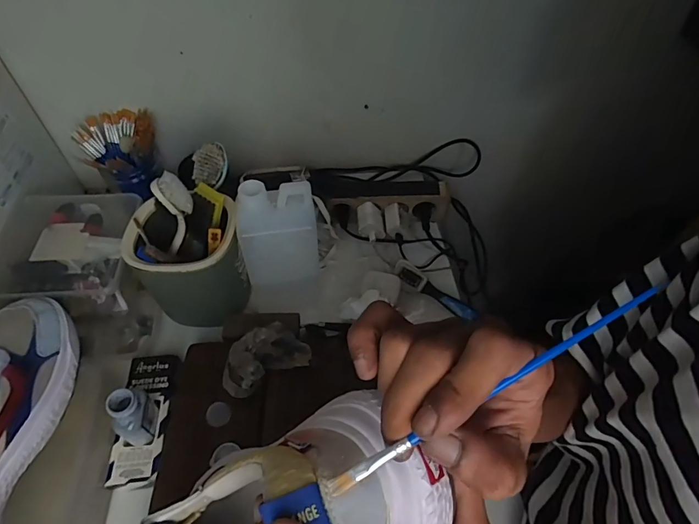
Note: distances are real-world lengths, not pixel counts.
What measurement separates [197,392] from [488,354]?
0.41 meters

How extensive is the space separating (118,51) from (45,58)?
0.313 feet

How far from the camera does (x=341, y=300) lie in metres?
0.60

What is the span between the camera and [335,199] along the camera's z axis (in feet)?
2.17

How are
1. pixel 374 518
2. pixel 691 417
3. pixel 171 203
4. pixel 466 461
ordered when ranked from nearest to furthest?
1. pixel 466 461
2. pixel 374 518
3. pixel 691 417
4. pixel 171 203

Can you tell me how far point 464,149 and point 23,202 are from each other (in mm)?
678

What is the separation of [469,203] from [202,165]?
2.373ft

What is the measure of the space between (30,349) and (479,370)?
41.1 cm

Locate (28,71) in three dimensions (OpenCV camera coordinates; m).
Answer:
(-0.441, -0.262, 0.581)

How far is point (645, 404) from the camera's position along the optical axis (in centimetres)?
28.2

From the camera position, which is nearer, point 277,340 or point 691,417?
point 691,417

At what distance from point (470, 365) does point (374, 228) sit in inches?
18.81

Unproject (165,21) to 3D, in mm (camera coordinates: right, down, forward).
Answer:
(-239, -313, 549)

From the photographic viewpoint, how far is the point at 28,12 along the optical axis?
0.52m

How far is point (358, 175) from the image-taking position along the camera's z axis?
0.76m

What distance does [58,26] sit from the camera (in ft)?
1.75

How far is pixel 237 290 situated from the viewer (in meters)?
0.56

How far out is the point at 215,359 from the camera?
1.669ft

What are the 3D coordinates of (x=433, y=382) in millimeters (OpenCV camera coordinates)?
(36, 51, 180)

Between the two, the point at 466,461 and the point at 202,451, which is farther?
the point at 202,451

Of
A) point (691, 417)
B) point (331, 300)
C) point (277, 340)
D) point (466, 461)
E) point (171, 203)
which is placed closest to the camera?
point (466, 461)

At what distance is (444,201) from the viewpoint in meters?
0.68

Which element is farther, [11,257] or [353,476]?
[11,257]
